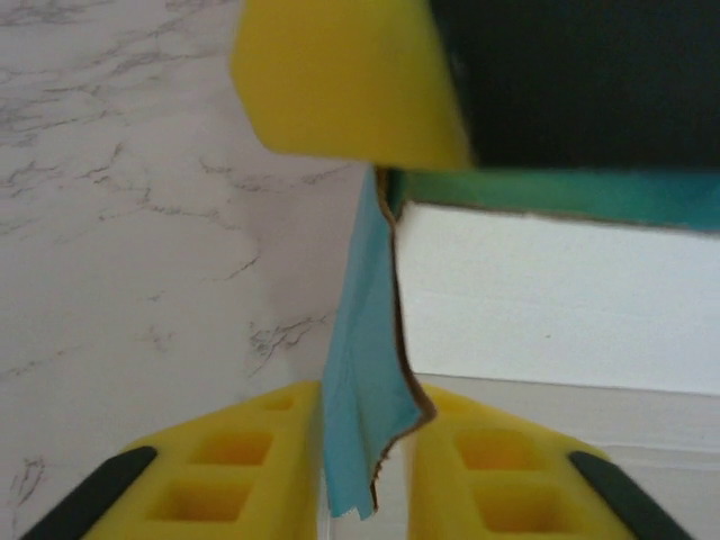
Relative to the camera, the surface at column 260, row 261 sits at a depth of 20 cm.
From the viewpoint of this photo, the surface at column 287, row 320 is 19 cm away.
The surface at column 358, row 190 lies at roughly 24 cm from the camera.
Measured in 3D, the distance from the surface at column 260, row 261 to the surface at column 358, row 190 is 7 cm.
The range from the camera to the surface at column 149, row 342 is 17 cm.
